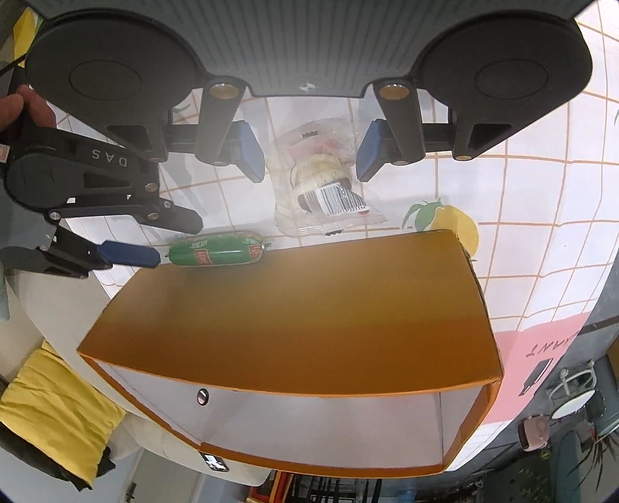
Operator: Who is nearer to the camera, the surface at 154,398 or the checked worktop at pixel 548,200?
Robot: The checked worktop at pixel 548,200, it seems.
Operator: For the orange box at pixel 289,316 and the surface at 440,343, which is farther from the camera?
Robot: I think the orange box at pixel 289,316.
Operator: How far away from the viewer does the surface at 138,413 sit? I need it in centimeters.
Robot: 71.5 cm from the camera.
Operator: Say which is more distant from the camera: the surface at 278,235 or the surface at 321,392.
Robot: My answer is the surface at 278,235.
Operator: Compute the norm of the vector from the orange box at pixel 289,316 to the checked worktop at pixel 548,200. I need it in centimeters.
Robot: It comes to 19.2 cm.
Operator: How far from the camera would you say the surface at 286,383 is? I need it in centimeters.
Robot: Approximately 11.7 cm.
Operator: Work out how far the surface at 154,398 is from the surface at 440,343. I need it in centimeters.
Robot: ~28.5 cm
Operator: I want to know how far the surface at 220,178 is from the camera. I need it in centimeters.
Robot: Looks like 19.0 cm.
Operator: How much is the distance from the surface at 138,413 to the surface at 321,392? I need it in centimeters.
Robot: ~97.0 cm
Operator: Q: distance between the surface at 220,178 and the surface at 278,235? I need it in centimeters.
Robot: Roughly 5.8 cm.
